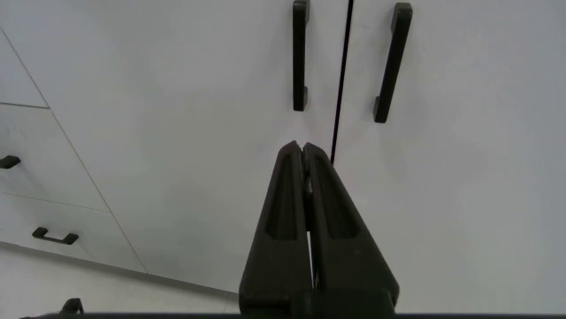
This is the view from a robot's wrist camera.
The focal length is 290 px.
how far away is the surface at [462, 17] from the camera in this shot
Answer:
19.9cm.
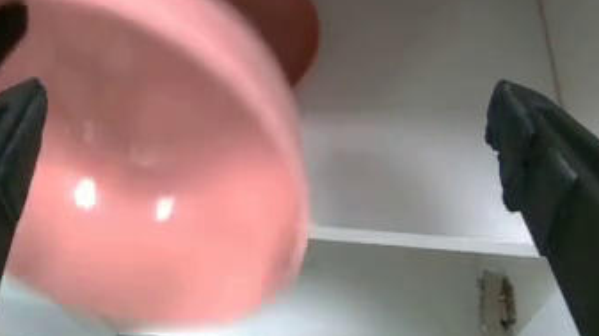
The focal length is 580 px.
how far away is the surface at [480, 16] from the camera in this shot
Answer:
38.2cm.
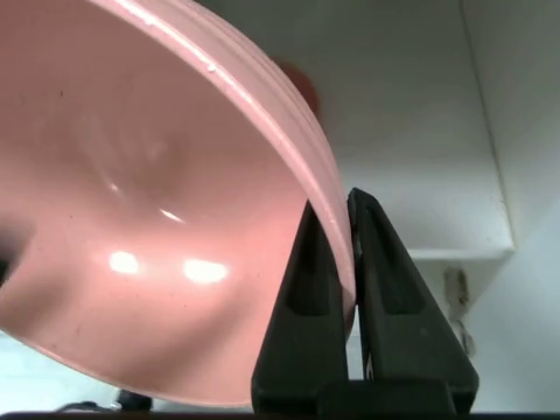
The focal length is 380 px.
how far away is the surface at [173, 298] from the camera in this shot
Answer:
16.8cm.
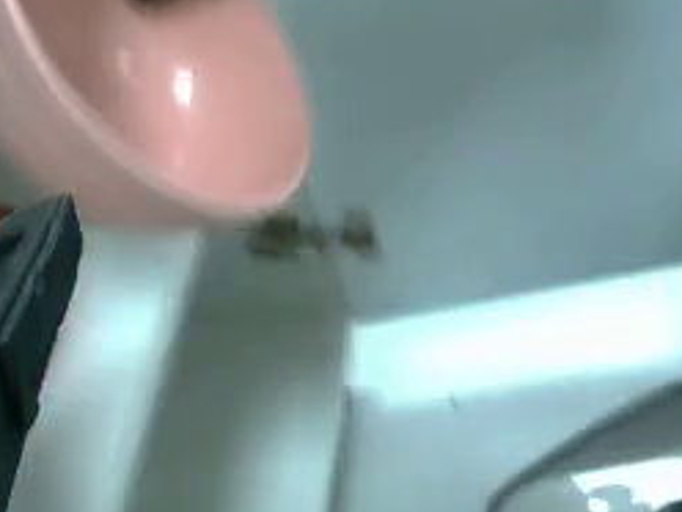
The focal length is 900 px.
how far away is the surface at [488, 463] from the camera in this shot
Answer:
80.5cm.
